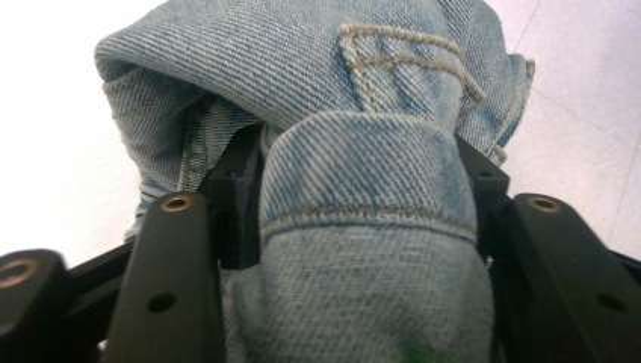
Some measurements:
> Let me know the depth of the denim garment at (363,188).
66mm
> Give me the range from the camera to the spot at (20,200).
149mm
> Which lies at a shorter distance from the camera: the spot at (212,147) or the spot at (151,41)?
the spot at (151,41)
> how about the spot at (481,173), is it farther than 100mm from the camera
no
